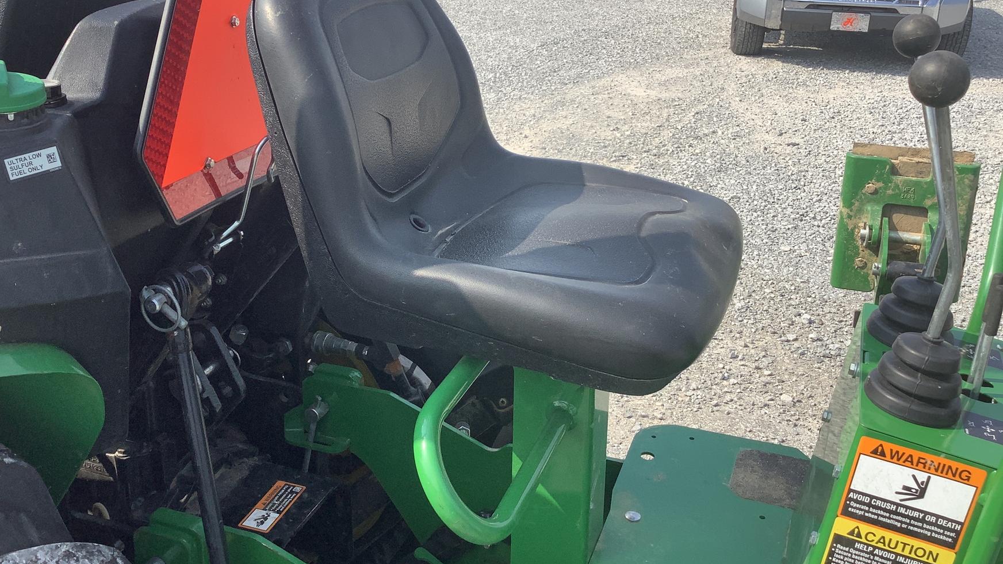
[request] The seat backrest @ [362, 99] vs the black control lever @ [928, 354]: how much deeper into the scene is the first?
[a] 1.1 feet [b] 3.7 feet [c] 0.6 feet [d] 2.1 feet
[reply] a
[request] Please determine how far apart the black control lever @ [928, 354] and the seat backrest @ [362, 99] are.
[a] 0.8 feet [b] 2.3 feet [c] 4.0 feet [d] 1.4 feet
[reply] b
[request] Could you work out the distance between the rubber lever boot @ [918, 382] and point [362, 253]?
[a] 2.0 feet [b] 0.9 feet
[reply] a
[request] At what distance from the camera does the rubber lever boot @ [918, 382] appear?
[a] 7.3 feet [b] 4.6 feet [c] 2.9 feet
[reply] b
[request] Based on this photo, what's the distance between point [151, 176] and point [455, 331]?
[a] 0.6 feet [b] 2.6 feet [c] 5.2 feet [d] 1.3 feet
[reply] d
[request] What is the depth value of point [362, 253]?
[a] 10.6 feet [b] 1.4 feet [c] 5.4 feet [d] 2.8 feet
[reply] c
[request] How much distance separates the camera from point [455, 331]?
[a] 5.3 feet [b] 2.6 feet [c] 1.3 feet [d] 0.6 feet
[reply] a
